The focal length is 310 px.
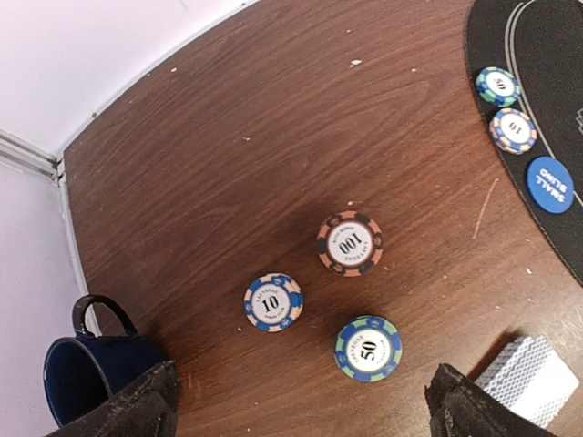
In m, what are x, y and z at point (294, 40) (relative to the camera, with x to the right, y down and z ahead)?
(-0.006, -0.198, 0.283)

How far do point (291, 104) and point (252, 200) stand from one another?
0.316 feet

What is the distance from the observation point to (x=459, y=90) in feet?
0.760

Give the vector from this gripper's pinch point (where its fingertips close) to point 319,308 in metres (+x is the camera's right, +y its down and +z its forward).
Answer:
(0.013, 0.006, 0.127)

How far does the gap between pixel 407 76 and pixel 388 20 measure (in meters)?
0.083

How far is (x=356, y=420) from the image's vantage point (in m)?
0.195

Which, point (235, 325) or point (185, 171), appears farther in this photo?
point (185, 171)

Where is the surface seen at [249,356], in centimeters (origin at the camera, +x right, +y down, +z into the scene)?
(-4.0, 10.0, 22.3)

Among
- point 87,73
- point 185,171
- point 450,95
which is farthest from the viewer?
point 87,73

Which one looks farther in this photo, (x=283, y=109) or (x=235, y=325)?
(x=283, y=109)

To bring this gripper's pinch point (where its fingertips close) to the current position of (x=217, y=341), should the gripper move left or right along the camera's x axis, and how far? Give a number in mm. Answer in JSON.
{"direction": "left", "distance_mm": 68}

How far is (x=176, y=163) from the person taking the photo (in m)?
0.278

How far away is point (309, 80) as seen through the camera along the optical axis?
0.873 ft

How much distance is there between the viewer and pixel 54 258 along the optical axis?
31.2 cm

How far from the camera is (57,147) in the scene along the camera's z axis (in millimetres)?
361

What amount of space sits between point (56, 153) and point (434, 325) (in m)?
0.538

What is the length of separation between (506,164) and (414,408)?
0.203 meters

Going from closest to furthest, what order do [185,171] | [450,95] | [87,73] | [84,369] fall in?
1. [84,369]
2. [450,95]
3. [185,171]
4. [87,73]

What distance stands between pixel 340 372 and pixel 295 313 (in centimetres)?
5.7

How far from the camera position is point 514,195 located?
0.203 meters

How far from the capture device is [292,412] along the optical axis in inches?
8.11

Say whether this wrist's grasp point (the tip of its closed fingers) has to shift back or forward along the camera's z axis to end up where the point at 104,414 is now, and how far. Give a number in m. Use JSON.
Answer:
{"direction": "back", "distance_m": 0.037}

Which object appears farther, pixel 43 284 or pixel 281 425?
pixel 43 284

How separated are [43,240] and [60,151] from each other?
0.148m

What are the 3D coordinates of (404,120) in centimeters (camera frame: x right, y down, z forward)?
(8.8, -9.0, 23.7)

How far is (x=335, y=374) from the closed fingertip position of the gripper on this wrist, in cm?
12.8

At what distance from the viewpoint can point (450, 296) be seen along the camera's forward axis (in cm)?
20.1
